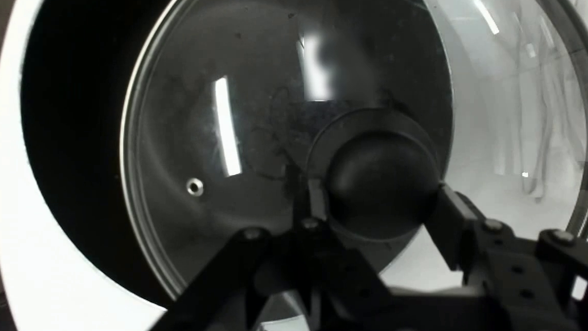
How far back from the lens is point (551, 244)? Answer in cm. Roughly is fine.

11

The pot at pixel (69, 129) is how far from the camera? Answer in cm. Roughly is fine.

24

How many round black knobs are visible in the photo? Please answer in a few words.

One knob.

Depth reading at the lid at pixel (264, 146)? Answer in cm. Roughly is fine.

22

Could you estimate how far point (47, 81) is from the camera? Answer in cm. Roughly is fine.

23

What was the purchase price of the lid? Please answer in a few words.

The photo cannot show that.

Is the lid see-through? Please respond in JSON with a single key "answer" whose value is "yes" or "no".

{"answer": "yes"}

